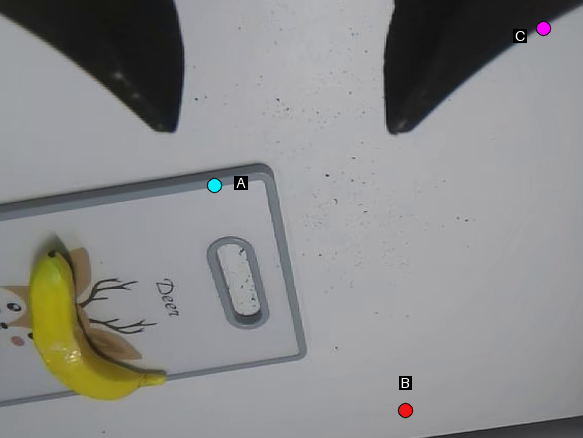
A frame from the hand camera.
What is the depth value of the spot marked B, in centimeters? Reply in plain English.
That's 57.7 cm.
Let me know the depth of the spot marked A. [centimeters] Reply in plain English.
It's 37.2 cm away.
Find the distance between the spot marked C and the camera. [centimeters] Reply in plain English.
The depth is 33.0 cm.
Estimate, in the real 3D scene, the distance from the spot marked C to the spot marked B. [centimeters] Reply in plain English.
About 42.1 cm.
